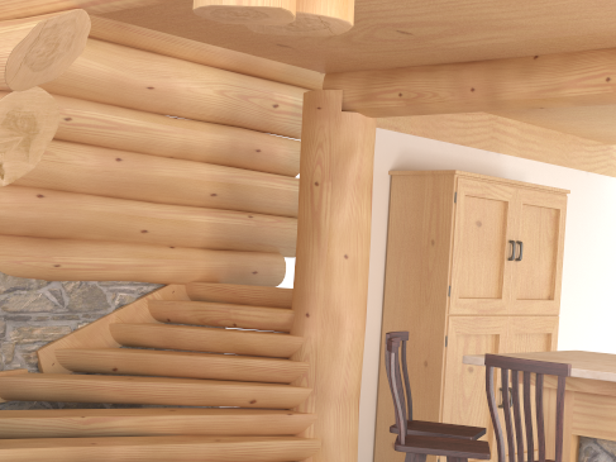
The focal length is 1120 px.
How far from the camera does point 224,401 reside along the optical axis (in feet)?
26.2

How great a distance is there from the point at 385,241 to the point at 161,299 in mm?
1816

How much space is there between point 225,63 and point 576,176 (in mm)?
4027

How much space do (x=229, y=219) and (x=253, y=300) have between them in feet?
2.85

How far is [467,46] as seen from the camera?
7104 millimetres

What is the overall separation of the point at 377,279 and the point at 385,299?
0.57ft

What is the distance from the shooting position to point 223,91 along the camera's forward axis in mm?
9016

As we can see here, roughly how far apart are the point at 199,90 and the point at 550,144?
3.79 metres

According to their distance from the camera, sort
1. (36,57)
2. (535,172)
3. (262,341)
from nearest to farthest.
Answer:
(36,57)
(262,341)
(535,172)

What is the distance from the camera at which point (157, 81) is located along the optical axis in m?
8.47

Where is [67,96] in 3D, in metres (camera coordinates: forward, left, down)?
(7.99, 1.72, -0.96)

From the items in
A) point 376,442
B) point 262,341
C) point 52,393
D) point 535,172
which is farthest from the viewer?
point 535,172

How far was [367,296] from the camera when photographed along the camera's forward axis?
8372mm

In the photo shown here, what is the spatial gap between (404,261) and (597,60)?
93.7 inches

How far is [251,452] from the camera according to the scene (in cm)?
764

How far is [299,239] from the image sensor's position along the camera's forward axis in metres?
8.35

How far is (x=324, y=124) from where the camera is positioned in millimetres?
8214

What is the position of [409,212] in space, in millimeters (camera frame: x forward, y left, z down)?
(8770, -772, -141)

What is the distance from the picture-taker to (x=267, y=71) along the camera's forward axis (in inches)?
377

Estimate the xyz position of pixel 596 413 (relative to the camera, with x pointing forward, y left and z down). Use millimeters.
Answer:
(5080, -1276, 813)

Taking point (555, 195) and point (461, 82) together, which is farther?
point (555, 195)

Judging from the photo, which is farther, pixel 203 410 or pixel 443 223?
pixel 443 223

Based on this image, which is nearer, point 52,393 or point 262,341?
point 52,393
